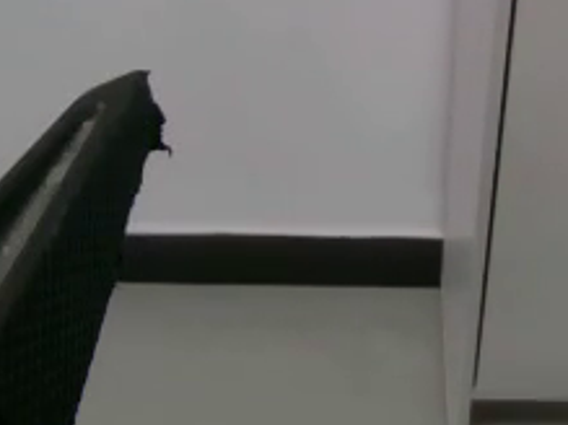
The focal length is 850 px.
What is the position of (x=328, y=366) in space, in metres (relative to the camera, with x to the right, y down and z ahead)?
(0.043, 0.140, 0.792)

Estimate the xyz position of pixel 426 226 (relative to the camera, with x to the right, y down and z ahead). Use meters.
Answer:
(0.138, 0.014, 0.809)

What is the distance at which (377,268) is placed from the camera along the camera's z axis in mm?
834

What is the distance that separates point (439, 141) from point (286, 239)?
177 millimetres

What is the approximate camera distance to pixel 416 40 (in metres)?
0.694

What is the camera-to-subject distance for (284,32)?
704 mm

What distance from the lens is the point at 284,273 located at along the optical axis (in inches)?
33.31

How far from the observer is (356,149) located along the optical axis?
2.507ft

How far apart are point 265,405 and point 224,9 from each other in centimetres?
34.7

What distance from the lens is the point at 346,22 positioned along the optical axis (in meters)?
0.692

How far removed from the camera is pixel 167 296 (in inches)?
33.75

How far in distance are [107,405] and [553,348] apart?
401 millimetres

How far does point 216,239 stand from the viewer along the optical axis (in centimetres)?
82.8

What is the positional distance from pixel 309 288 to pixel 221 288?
8.6 cm

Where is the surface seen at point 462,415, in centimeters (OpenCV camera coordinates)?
(13.6, 15.4, 64.1)

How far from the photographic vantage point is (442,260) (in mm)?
813
